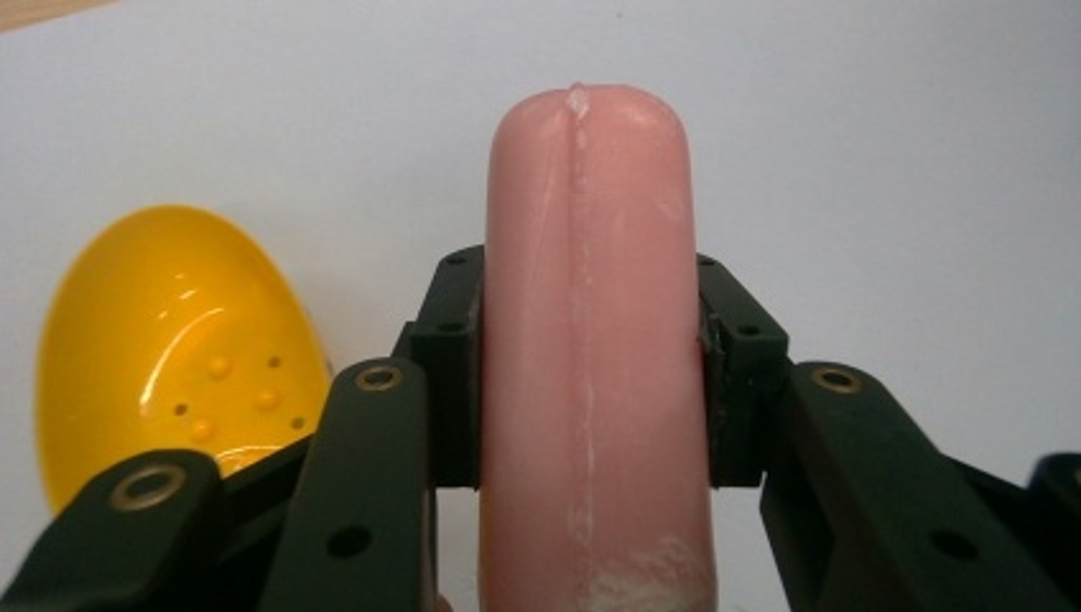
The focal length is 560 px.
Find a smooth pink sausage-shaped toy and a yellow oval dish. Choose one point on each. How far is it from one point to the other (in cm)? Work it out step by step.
Smooth pink sausage-shaped toy: pixel (595, 473), depth: about 7.2 cm
Yellow oval dish: pixel (182, 363), depth: about 18.2 cm
Gap across the image: about 12.6 cm
Depth gap = 18.2 - 7.2 = 11.0 cm
Straight-line distance = sqrt(gap across the image^2 + depth gap^2) = sqrt(12.6^2 + 11.0^2) = 16.7 cm
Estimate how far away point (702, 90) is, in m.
0.289
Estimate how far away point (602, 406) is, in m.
0.075
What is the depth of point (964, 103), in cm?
29.8
